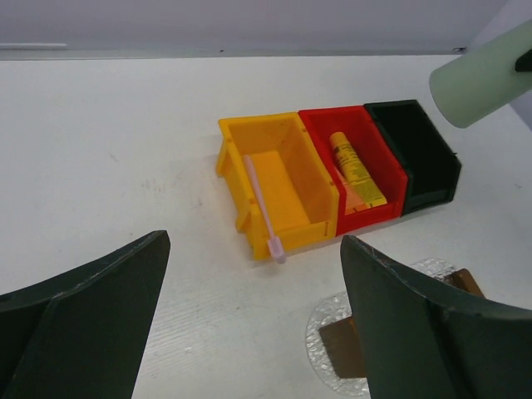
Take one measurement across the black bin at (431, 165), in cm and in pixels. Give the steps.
Physical size ≈ 18.3 cm
Opposite edges: (400, 100), (437, 204)
Size in the image = √((437 - 400)² + (204 - 100)²) = 110 px
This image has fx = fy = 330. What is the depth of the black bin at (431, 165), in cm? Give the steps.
Depth = focal length × physical size / size in the image = 330 × 18.3 / 110 = 54.9 cm
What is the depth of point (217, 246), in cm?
42.0
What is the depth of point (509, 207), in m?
0.613
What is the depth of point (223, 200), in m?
0.453
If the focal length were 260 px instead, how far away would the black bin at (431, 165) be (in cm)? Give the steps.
Depth = focal length × physical size / size in the image = 260 × 18.3 / 110 = 43.3 cm
